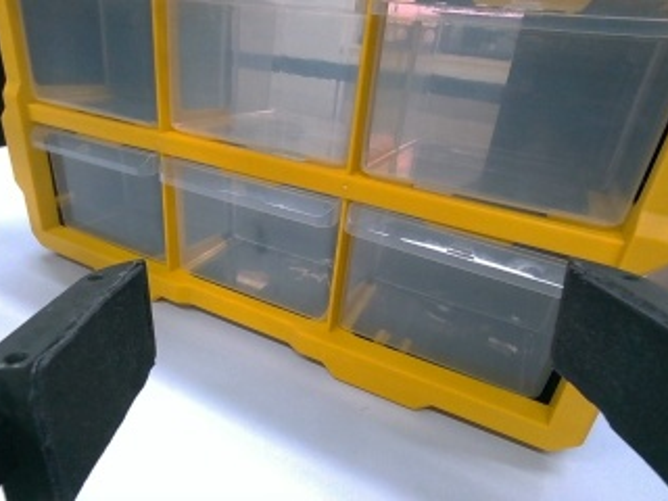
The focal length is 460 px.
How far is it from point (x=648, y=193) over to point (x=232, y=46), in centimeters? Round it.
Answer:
20 centimeters
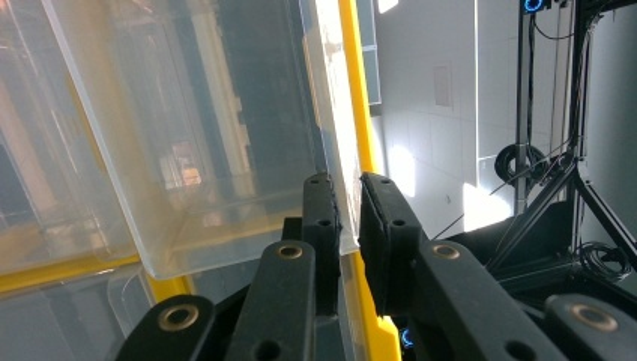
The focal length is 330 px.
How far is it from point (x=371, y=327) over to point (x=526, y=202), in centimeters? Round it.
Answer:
181 centimeters
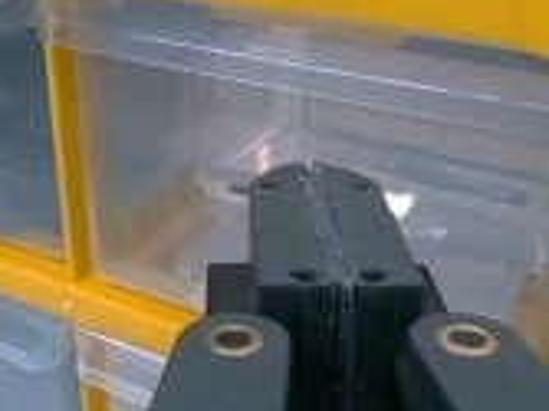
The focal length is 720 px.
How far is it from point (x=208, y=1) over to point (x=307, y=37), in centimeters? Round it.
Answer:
2 centimeters
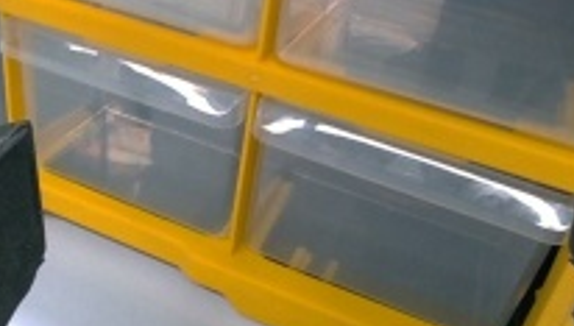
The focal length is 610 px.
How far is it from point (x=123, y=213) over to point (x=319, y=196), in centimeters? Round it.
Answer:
10 centimeters
